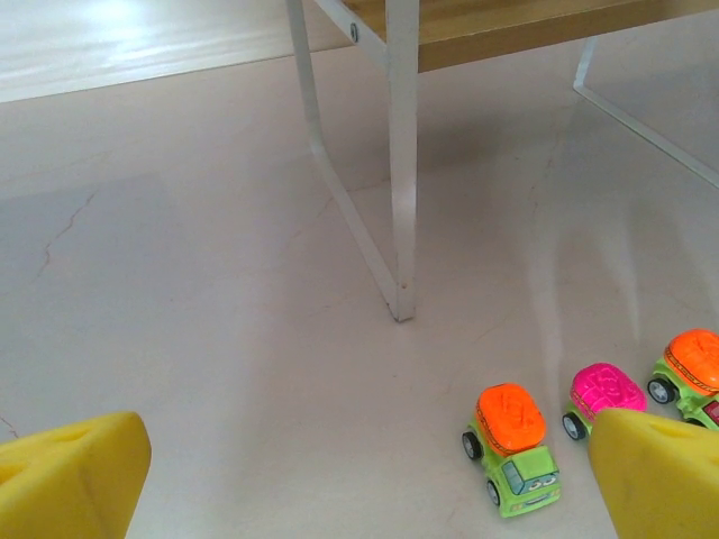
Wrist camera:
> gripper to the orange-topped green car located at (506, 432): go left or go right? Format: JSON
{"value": "right"}
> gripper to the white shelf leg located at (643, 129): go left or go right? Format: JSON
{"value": "right"}
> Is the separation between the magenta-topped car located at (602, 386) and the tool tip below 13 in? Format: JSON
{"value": true}
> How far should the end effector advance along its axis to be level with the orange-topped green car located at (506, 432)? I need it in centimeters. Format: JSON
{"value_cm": 7.1}
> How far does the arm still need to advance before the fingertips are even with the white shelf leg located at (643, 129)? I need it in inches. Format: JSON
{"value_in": 13.7}
